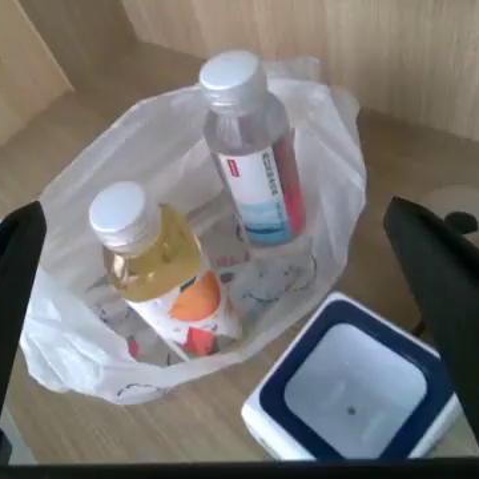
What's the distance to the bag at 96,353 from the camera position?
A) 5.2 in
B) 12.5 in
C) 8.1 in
B
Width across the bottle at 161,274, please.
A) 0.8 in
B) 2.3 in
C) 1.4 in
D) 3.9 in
B
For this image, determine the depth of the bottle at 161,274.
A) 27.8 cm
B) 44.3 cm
A
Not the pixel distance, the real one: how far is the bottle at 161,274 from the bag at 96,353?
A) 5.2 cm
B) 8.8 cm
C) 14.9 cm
B
